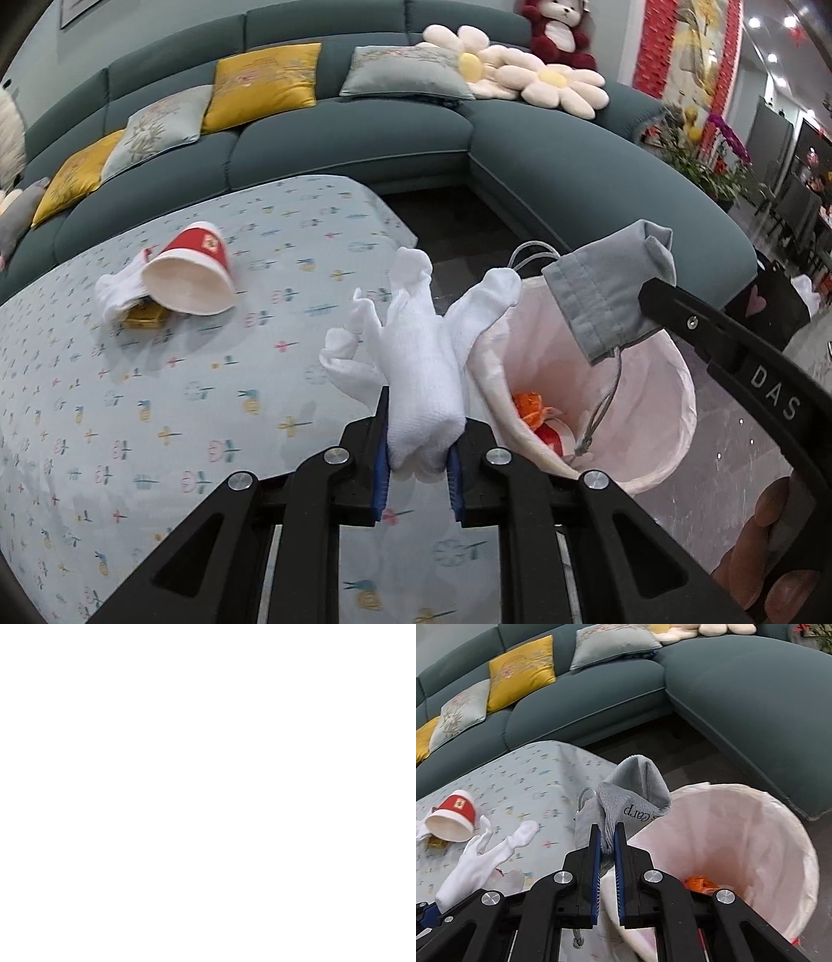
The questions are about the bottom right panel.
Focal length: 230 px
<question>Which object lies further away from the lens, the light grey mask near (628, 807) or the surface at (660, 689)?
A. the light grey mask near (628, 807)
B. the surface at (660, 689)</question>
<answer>B</answer>
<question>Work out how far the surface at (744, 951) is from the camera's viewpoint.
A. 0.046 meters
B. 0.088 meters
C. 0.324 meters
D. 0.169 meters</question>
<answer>A</answer>
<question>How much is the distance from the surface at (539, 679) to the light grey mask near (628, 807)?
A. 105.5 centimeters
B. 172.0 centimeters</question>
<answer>A</answer>
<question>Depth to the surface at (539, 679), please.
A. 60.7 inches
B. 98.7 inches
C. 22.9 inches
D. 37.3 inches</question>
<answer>D</answer>
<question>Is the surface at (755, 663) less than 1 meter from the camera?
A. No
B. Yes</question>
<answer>B</answer>
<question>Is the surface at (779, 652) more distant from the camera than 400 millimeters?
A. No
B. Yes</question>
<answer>B</answer>
